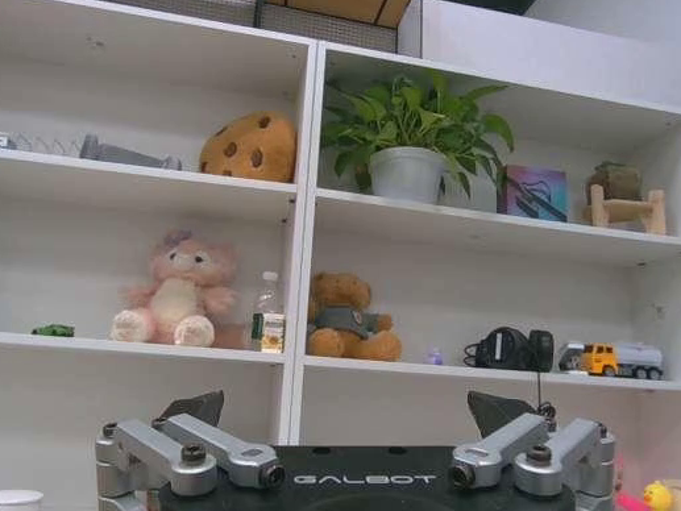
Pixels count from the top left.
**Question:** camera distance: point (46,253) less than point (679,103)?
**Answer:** yes

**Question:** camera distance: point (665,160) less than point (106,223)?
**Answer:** no

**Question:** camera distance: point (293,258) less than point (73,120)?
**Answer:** yes

